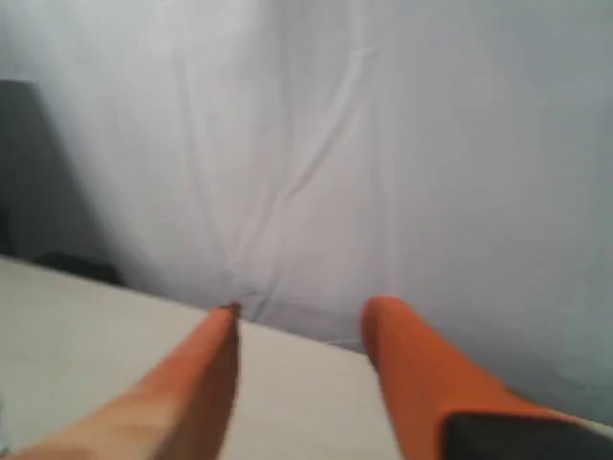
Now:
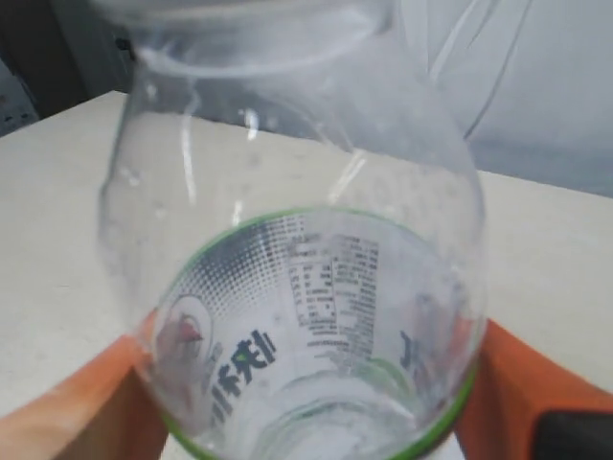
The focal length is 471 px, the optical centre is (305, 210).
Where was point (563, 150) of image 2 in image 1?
[317, 318]
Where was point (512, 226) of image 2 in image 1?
[270, 380]
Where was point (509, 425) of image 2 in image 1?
on the gripper
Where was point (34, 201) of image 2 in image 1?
out of view
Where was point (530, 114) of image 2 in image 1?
[294, 293]
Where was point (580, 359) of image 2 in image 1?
out of view
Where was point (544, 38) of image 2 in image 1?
[293, 246]
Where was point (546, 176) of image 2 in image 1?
[311, 336]
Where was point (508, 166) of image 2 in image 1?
[287, 328]
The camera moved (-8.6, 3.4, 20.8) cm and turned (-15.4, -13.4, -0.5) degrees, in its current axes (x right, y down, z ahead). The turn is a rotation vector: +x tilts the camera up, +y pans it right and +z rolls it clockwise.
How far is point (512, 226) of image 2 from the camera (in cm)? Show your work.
Match in image 1: (270, 380)
Lens distortion: small
Without the rotation = (270, 380) rotated by (15.4, 13.4, 0.5) degrees = (379, 247)
Parallax in x = 379 - 512 = -133 px
Pixels from centre = 379 - 305 = 74 px
Depth = (focal length * move right - pixels from centre * move ahead) / parallax = (471 * (-8.6) - 74 * 20.8) / (-133) = (-4050.6 - 1539.2) / (-133) = -5589.8 / (-133) = 42.0 cm
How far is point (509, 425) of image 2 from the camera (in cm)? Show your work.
Match in image 1: it moves with the camera, so can't triangulate
Estimated depth ~ 8.2 cm
